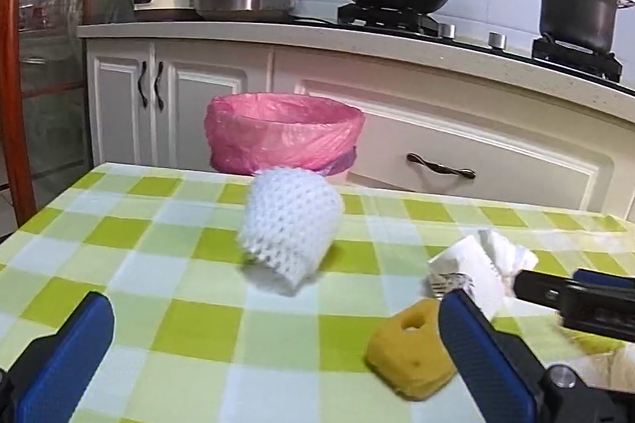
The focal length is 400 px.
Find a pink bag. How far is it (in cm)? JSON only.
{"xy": [285, 132], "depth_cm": 52.1}
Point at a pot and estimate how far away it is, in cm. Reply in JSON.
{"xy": [576, 11], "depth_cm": 57.5}
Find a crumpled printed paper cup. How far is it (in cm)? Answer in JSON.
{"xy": [461, 269], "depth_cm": 26.9}
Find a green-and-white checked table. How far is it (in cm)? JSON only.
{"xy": [215, 340], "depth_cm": 25.5}
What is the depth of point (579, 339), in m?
0.246
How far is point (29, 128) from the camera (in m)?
1.229
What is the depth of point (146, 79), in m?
1.023
